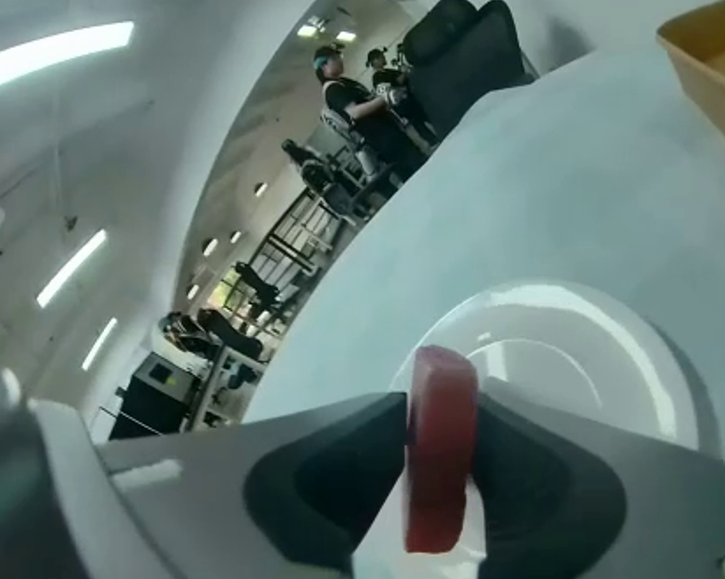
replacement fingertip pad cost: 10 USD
<question>How much distance lies between the point at [439, 444] and the surface at [446, 171], point to point? No need to be exact. Reply in plain English.</question>
<answer>Somewhere around 35 centimeters.</answer>
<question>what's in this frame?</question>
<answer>A gripper holds a reddish block above a round white plate on a pale table, with people and equipment in a large room behind.</answer>
<question>At what distance from the camera does the point at [439, 444] appear? No need to be exact. Reply in plain English.</question>
<answer>Depth: 8 centimeters.</answer>
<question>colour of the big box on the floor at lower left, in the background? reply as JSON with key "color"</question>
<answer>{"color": "black"}</answer>
<question>How far is the surface at [273, 319] from me, looking through this camera? No need to be exact. Reply in plain English.</question>
<answer>About 417 centimeters.</answer>
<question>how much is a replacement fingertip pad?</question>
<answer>10 USD each</answer>
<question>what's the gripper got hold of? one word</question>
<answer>block</answer>
